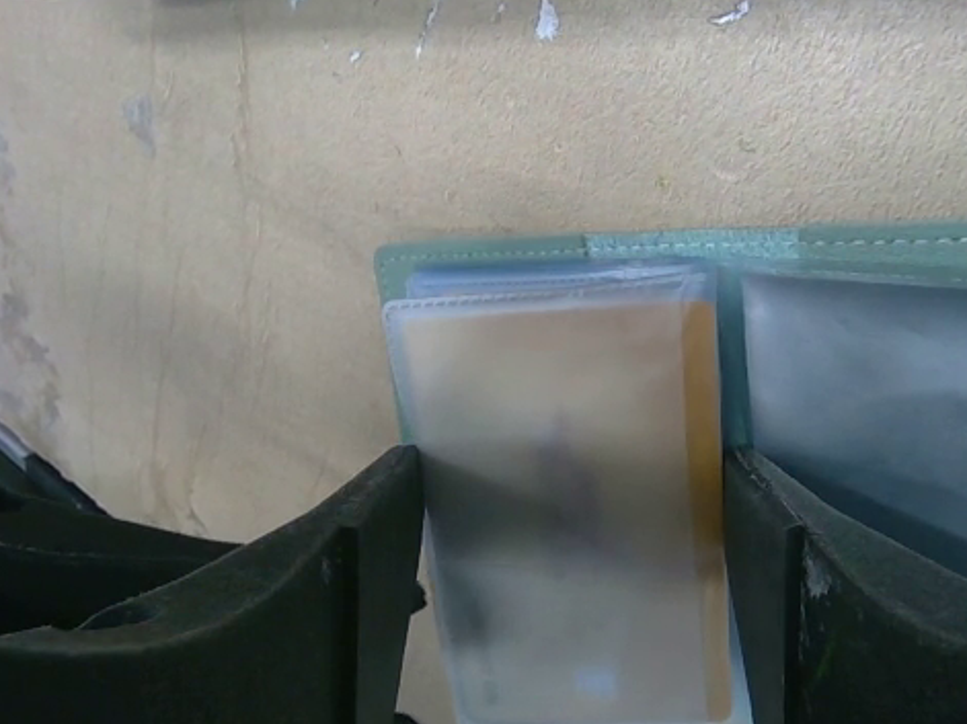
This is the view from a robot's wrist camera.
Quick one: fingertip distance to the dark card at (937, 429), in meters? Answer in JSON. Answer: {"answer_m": 0.062}
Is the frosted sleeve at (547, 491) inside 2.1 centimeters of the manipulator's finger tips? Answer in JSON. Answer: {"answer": true}
